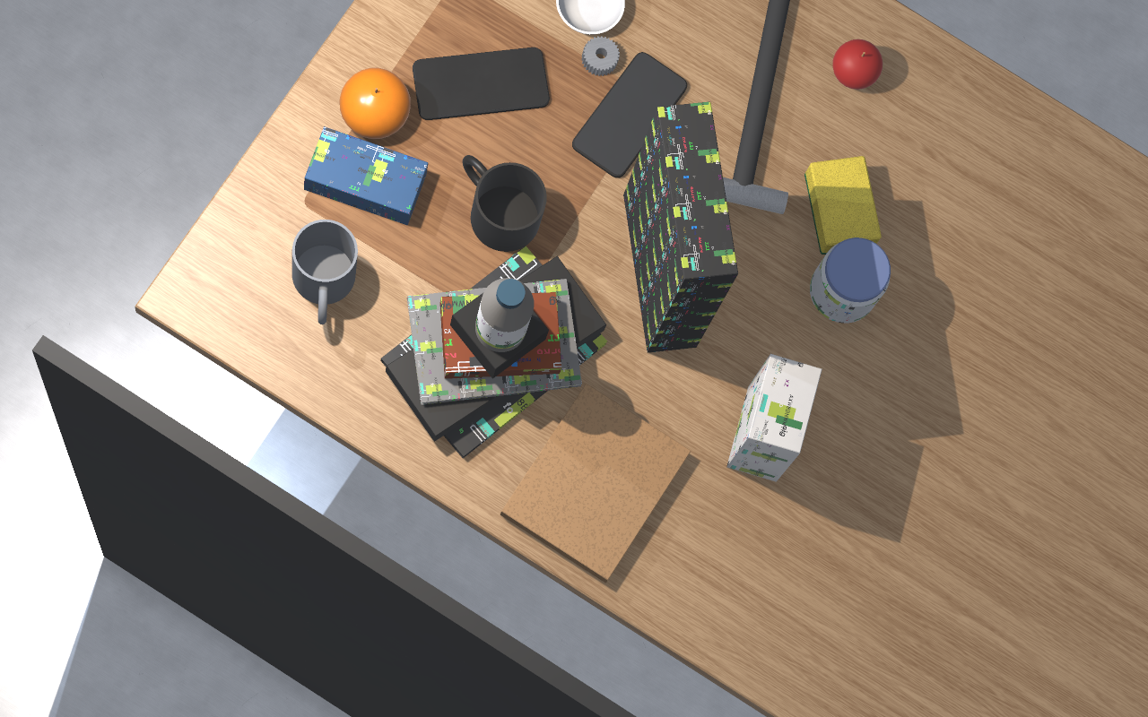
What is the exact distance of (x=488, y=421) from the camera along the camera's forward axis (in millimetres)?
3104

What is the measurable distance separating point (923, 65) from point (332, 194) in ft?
2.424

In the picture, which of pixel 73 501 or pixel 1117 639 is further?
pixel 73 501

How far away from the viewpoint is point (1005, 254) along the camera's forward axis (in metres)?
3.236

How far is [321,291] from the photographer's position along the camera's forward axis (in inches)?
120.10

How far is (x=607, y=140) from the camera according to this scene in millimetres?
3211

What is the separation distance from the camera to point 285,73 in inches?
164.36

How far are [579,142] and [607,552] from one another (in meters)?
0.497

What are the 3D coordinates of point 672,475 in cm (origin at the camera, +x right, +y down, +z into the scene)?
(11.3, 13.4, 310.2)

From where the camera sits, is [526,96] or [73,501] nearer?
[526,96]

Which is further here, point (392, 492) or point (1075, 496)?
point (392, 492)

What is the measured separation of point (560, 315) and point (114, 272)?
1.177m

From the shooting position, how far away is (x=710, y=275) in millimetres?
2869

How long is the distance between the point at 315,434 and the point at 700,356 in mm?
1028

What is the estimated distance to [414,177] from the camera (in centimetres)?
313.6

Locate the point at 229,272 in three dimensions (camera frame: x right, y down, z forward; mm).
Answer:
(-399, -100, 3131)

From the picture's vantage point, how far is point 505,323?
291.3cm
